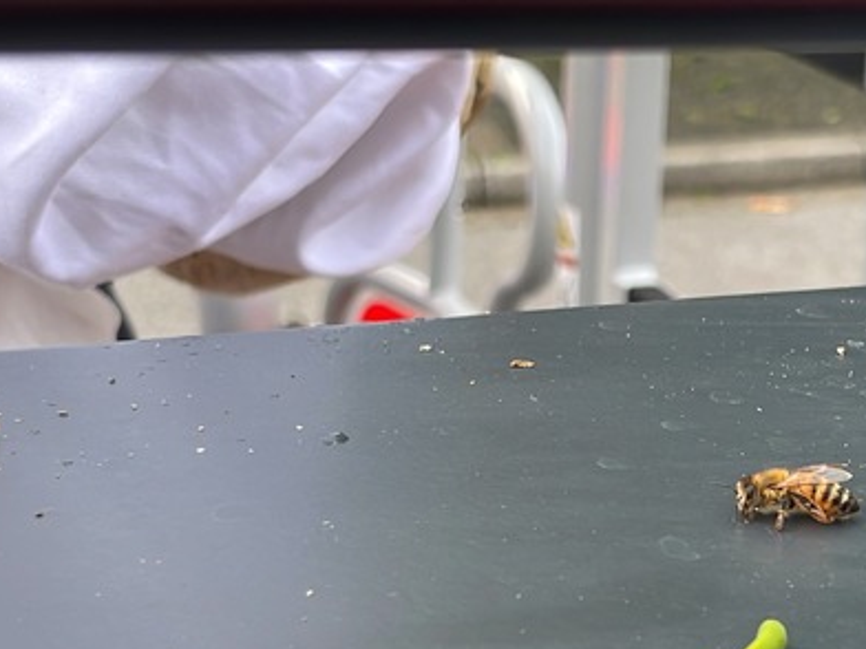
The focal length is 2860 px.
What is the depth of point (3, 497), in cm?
30.4
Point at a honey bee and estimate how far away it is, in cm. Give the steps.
Location: (796, 495)
Edges: (736, 495), (853, 495)
Span in the image = 853 - 736 = 117 px
Real span: about 1.2 cm
Depth = focal length * real span / span in the image = 2860 * 1.2 / 117 = 29.3 cm
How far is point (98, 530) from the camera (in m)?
0.299
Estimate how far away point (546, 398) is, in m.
0.334
